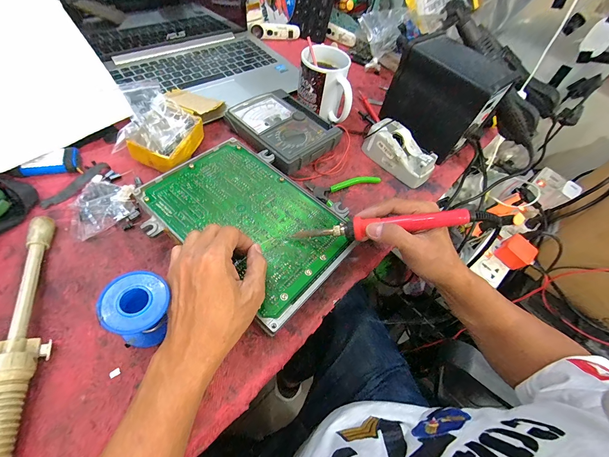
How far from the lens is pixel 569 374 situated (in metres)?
0.275

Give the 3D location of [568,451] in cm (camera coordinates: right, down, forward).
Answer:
(18.1, 15.3, 19.1)

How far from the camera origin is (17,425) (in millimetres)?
217

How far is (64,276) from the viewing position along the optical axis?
29.2 cm

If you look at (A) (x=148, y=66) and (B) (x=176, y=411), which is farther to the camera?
(A) (x=148, y=66)

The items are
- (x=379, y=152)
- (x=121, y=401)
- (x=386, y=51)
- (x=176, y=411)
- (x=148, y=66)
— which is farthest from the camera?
(x=386, y=51)

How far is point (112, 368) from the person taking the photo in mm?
257

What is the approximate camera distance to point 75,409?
238 millimetres

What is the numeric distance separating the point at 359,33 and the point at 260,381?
0.722 metres

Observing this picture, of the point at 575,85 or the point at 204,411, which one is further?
the point at 575,85

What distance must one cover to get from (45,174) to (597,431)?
0.616 metres

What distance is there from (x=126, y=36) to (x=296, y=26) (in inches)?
14.43

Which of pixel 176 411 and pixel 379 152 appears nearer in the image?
pixel 176 411

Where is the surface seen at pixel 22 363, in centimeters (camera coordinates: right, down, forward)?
(-23.4, 11.2, 23.1)

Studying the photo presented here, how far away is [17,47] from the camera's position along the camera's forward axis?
34.9 centimetres

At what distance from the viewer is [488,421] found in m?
0.249

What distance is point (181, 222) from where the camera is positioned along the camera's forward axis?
1.075 ft

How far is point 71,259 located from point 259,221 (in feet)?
0.676

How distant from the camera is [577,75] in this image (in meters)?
0.545

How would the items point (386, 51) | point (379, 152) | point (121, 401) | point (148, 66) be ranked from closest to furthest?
point (121, 401)
point (379, 152)
point (148, 66)
point (386, 51)

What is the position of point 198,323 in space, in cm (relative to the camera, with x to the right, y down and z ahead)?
(-8.6, 7.7, 22.8)

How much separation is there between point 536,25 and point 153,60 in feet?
2.518

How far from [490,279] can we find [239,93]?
1.854 ft
